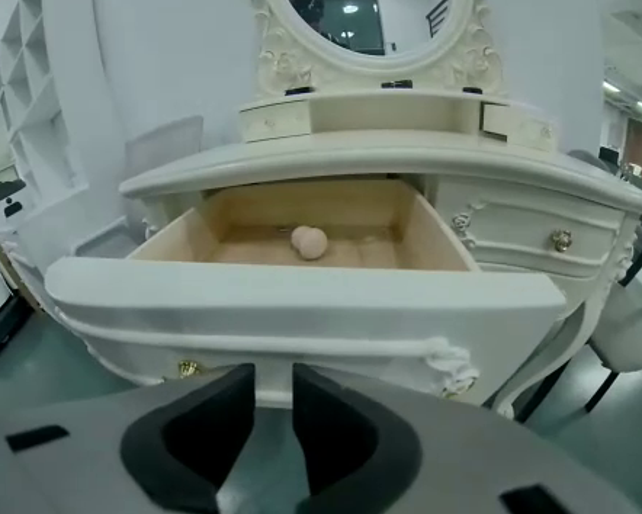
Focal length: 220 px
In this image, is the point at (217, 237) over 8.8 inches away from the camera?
Yep
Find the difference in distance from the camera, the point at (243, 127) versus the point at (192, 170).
9.4 inches
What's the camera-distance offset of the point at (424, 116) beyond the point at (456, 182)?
9.0 inches
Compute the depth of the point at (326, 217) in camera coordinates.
14.5 inches
